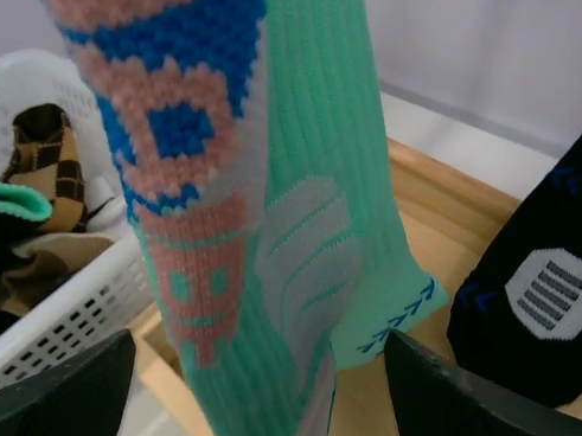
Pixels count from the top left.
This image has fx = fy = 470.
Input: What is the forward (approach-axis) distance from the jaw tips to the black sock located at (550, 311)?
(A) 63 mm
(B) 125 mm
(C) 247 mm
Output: A
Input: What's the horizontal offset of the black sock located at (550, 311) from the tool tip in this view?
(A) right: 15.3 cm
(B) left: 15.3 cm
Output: A
